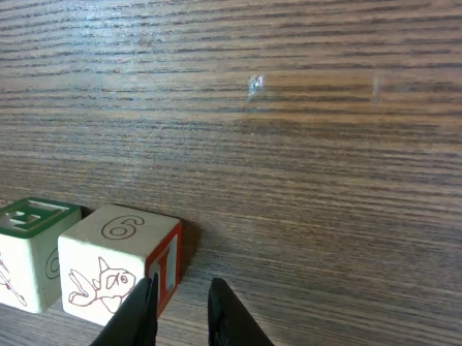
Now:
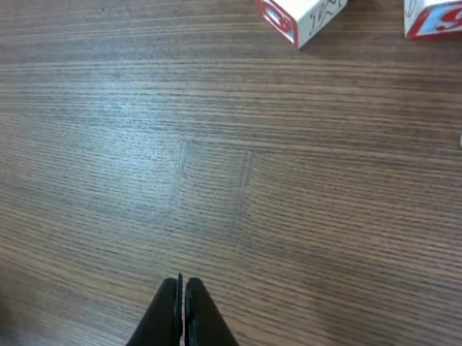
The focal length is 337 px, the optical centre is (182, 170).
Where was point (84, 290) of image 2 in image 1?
out of view
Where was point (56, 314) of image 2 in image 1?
out of view
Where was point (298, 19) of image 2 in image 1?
out of view
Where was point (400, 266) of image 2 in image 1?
out of view
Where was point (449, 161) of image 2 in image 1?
out of view
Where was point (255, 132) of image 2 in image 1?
out of view
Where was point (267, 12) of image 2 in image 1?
out of view
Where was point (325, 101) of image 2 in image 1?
out of view
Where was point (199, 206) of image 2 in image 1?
out of view
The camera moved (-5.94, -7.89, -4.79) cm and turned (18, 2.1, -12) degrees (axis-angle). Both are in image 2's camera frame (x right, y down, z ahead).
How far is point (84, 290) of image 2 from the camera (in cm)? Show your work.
Match in image 1: out of view, so can't triangulate
Depth ~ 20.0 cm
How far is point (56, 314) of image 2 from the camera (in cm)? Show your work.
Match in image 1: out of view, so can't triangulate
Depth ~ 20.6 cm
